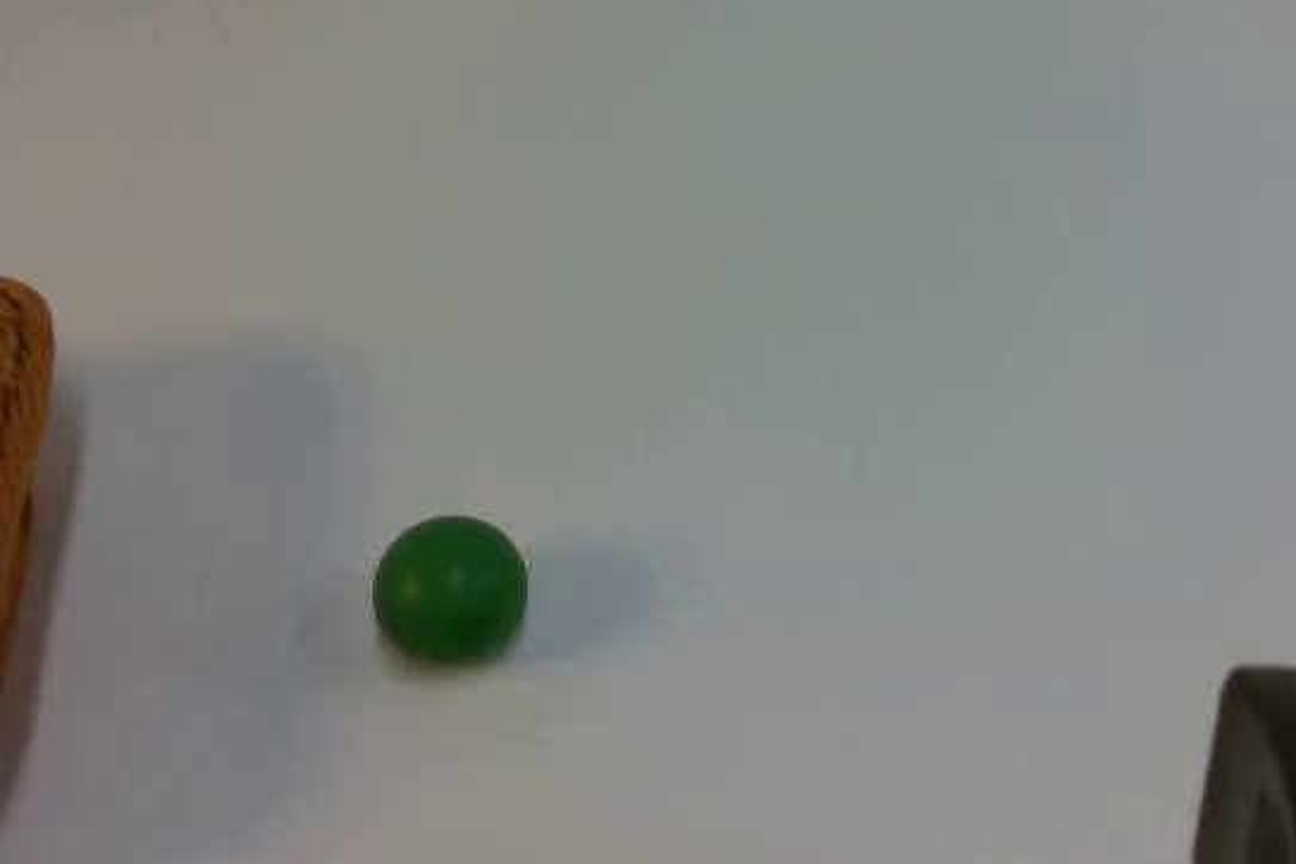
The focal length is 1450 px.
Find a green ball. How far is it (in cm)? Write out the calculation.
Location: (447, 588)
Endpoints: (373, 589), (526, 589)
Size in pixels = 526 − 373 = 153 px
True size ≈ 4.4 cm
Distance from the camera = focal length × true size / size in pixels = 1450 × 4.4 / 153 = 41.7 cm
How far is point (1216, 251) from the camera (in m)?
0.55
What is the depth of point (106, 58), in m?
0.64
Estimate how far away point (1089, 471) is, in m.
0.48
